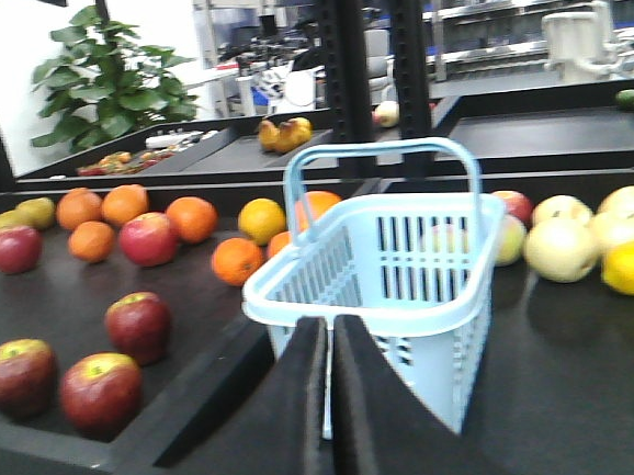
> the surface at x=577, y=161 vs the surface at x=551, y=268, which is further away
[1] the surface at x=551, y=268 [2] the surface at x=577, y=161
2
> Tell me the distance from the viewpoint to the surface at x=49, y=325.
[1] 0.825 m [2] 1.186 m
1
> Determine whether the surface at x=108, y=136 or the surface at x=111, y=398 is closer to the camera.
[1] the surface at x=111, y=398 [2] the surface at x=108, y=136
1
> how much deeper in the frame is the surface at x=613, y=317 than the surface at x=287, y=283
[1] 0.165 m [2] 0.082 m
2
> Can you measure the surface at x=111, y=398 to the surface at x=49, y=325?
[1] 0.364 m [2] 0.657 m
1
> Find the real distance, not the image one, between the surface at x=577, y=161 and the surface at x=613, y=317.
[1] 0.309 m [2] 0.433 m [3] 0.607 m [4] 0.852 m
2
